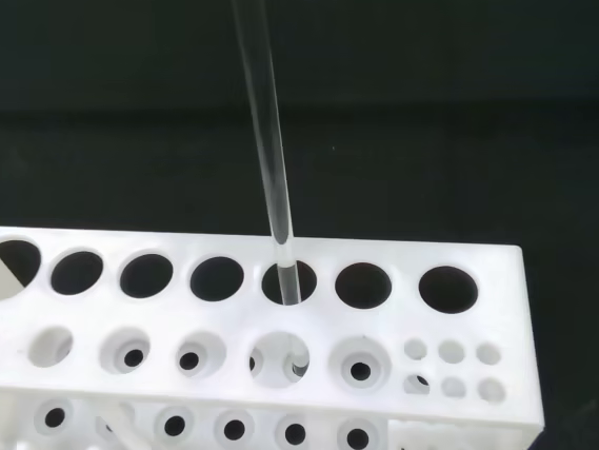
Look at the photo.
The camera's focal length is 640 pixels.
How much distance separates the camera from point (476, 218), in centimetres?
36.7 centimetres

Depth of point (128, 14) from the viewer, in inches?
19.7 inches

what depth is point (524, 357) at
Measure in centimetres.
22.4 centimetres

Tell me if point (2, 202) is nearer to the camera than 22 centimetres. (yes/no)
no

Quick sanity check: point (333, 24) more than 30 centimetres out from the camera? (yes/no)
yes

